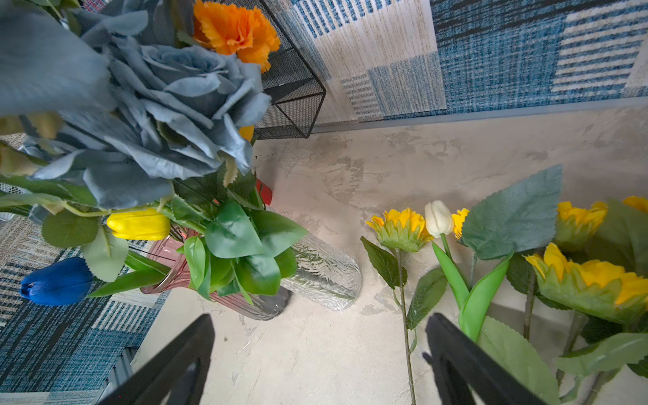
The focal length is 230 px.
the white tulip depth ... 29.0 cm
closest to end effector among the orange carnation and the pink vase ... the orange carnation
